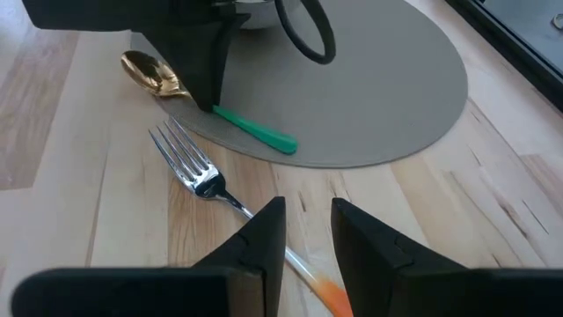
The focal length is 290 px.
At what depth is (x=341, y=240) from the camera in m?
0.092

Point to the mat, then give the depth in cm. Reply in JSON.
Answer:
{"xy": [369, 88], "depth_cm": 29.6}

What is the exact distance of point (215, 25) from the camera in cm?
20.4

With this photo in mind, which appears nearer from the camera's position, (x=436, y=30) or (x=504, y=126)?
(x=504, y=126)

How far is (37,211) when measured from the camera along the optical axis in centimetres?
18.7

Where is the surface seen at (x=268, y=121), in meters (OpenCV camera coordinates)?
(-0.013, -0.035, 0.255)

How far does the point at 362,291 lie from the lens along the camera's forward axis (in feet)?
0.252

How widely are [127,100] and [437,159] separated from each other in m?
0.276

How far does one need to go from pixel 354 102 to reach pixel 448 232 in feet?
0.459

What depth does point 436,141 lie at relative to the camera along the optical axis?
0.264 metres

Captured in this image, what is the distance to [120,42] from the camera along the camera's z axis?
29.7 cm

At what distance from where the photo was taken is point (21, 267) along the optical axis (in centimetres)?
16.7

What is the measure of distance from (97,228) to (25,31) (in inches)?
9.82

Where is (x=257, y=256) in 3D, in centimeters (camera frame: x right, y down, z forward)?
(-0.6, 2.1, 6.3)

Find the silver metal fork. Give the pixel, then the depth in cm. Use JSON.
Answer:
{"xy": [195, 172], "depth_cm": 21.5}

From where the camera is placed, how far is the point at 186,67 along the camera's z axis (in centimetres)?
22.0

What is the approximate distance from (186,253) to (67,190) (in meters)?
0.097

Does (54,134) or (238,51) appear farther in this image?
(238,51)

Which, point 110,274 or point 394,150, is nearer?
point 110,274
